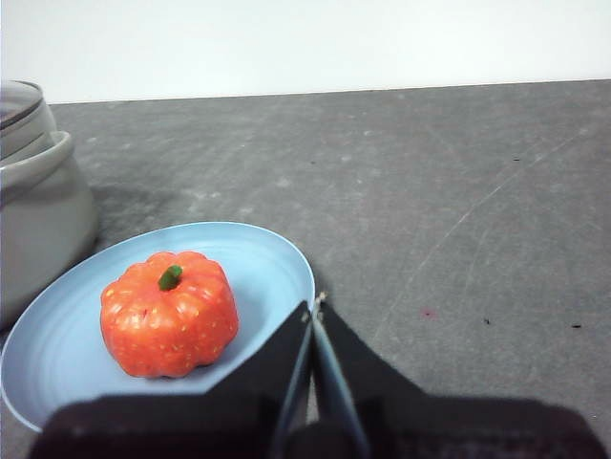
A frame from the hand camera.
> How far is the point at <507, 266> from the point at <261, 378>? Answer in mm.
Approximately 283 mm
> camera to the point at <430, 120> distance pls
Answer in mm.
Approximately 583 mm
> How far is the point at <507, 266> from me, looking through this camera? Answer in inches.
Approximately 12.6 in
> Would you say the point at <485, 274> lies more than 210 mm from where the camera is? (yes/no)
Yes
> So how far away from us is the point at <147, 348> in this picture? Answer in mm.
Approximately 236 mm
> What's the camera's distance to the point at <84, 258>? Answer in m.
Approximately 0.359 m
